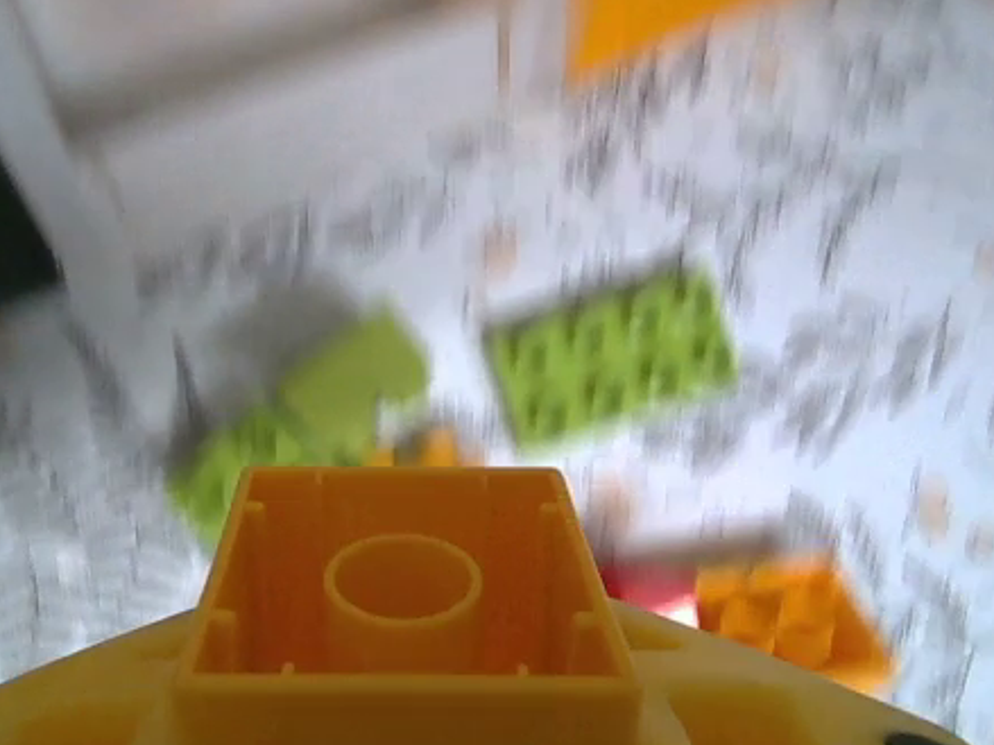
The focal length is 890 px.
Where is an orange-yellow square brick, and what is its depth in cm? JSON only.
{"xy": [354, 696], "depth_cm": 6.7}
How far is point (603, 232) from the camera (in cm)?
24.0
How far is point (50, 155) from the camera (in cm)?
16.3
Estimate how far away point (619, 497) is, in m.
0.235
